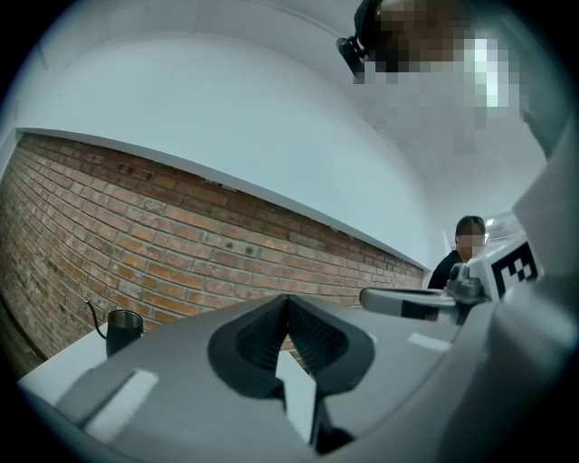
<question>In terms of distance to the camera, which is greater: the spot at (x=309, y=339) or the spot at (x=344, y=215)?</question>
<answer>The spot at (x=344, y=215).</answer>
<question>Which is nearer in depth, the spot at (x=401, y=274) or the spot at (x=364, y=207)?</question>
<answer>The spot at (x=364, y=207).</answer>
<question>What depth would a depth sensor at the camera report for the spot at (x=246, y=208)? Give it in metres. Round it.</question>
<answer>~0.58 m.</answer>
